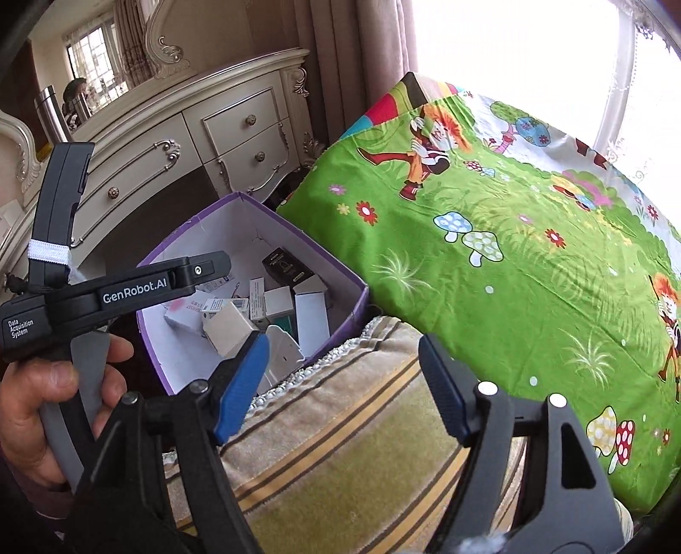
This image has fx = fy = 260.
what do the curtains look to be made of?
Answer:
They look like they're made of fabric.
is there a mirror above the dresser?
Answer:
Yes, there's a mirror above it on the left.
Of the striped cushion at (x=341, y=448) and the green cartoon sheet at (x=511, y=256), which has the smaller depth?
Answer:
Of the striped cushion at (x=341, y=448) and the green cartoon sheet at (x=511, y=256), the shallower in depth is the striped cushion.
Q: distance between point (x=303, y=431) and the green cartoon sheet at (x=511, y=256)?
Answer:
Measured in 3D, the distance from point (x=303, y=431) to the green cartoon sheet at (x=511, y=256) is 11.7 inches.
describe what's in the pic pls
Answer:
A hand-held gripper is over a striped cushioned seat, with a purple-edged bin of small boxes, a green cartoon-print cloth, an ornate dresser and a bright window around it.
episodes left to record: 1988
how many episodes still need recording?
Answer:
1988 episodes
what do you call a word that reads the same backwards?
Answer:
It's called a palindrome.
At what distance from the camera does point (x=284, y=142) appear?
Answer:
The camera sees point (x=284, y=142) at a depth of 26.7 inches.
